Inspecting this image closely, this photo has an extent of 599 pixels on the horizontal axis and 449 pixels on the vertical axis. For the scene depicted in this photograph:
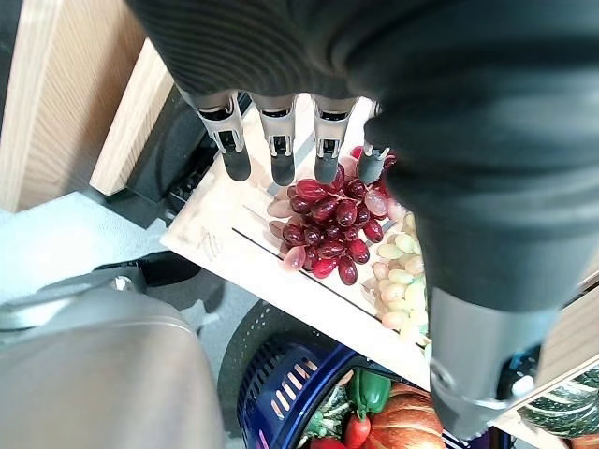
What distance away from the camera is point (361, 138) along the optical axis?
0.282 meters

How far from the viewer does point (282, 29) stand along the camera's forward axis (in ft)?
0.176

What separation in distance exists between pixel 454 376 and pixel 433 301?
2.0 centimetres

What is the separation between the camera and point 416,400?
53.9 centimetres

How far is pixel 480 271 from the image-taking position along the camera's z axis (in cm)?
5.1

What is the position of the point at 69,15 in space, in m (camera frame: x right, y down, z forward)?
(-0.102, -0.098, 0.124)

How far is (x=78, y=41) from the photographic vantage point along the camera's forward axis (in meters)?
0.137

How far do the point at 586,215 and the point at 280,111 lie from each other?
0.121 metres

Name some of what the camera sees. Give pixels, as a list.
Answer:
- red grapes [328, 229]

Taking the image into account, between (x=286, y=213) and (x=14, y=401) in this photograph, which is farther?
(x=286, y=213)

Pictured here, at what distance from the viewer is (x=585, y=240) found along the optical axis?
44 mm

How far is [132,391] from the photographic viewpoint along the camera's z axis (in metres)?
0.147

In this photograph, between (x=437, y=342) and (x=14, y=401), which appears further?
(x=14, y=401)

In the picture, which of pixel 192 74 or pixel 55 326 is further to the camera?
pixel 55 326

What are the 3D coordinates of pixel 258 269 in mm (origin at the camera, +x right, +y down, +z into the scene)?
(-41, 25, 257)

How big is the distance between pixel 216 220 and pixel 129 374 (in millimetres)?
119

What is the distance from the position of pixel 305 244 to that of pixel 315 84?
208mm

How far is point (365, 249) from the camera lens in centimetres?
28.5
